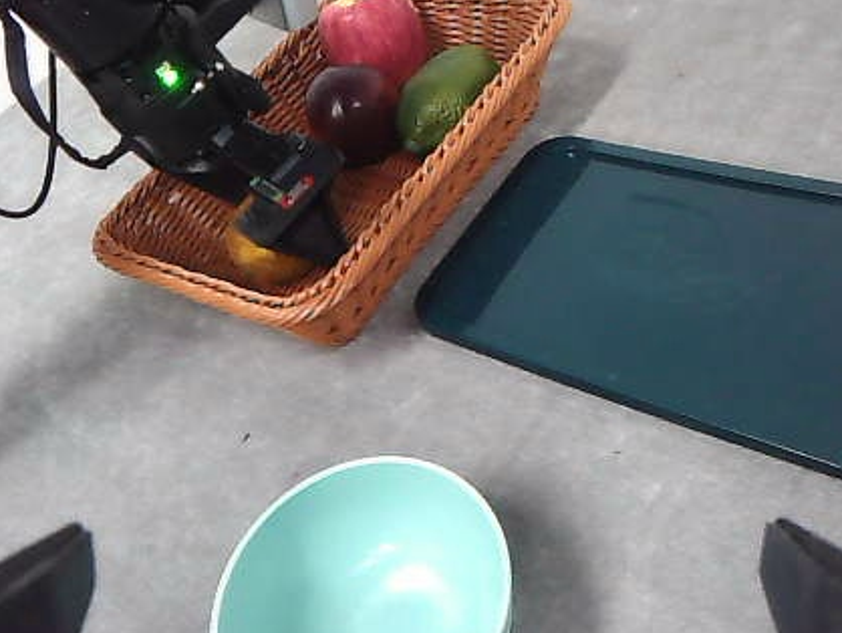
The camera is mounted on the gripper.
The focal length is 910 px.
<question>Work out how much the end effector should move sideways and vertically to point at the bowl at pixel (359, 625). Answer in cm. Reply in plain English.</question>
<answer>You point straight at the bowl at pixel (359, 625) after moving 2.9 cm to the left and 18.3 cm down.</answer>
